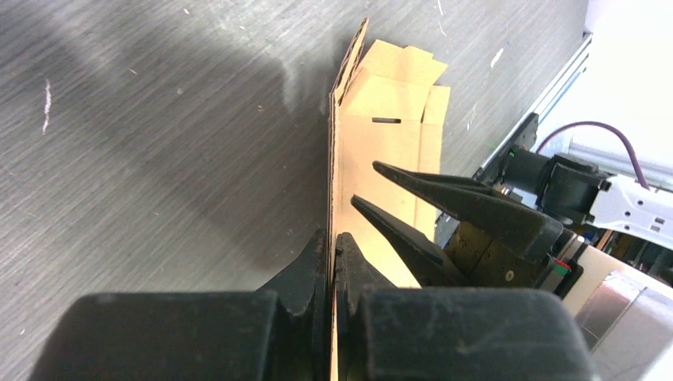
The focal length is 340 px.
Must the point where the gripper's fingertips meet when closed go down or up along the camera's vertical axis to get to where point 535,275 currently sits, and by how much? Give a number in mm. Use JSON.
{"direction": "down", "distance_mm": 21}

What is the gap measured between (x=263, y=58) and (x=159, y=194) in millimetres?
109

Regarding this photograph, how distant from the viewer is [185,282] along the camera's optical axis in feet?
0.819

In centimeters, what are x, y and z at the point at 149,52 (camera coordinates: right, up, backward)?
(-9.8, 7.4, -17.9)

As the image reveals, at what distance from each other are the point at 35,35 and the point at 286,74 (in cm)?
13.3

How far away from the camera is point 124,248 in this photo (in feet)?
0.690

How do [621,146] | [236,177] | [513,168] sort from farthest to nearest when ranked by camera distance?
[621,146] → [513,168] → [236,177]

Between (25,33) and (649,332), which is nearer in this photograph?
(649,332)

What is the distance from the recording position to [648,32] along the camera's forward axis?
56.5 cm

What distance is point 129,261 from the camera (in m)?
0.216

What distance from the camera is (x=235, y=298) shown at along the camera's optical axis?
0.109 ft

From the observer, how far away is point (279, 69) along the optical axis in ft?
0.768

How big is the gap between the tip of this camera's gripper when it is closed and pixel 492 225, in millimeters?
89

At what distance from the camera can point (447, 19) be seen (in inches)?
13.13

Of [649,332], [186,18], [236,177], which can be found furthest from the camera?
[236,177]

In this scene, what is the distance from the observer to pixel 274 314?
0.120 ft

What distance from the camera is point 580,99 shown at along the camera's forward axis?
71.9 cm

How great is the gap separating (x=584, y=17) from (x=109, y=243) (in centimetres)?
74.6

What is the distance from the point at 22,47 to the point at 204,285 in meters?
0.180

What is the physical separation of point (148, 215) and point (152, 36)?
0.104 m

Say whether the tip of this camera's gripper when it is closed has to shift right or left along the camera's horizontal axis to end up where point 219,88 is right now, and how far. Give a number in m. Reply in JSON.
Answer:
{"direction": "left", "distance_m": 0.070}

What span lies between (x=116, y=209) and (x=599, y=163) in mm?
909

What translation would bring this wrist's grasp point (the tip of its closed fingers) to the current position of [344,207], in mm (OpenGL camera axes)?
(9, 6, -135)

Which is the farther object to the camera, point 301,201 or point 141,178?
point 301,201

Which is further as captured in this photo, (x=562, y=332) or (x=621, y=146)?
(x=621, y=146)

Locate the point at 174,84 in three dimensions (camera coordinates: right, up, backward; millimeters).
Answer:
(-92, 61, -194)

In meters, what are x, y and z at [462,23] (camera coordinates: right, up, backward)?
(0.130, 0.175, -0.352)
